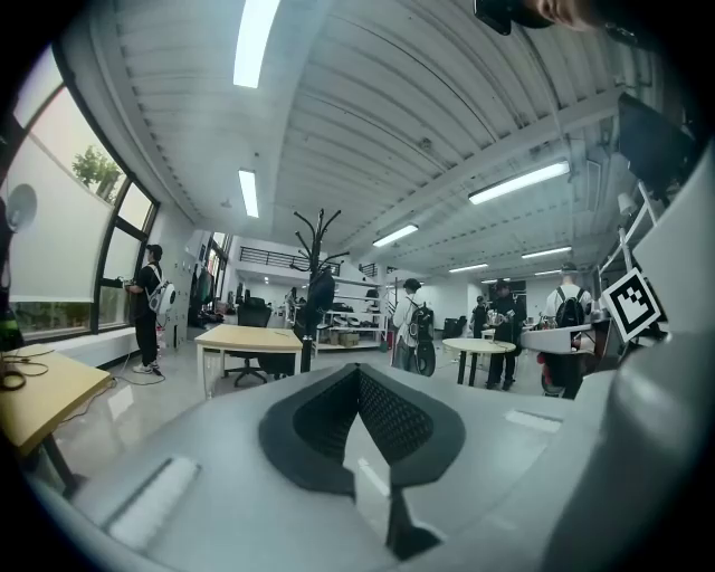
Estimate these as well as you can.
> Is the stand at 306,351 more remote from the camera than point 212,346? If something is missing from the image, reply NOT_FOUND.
Nope.
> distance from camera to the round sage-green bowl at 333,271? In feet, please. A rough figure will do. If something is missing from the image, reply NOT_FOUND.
NOT_FOUND
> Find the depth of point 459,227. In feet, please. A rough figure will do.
It's about 10 feet away.
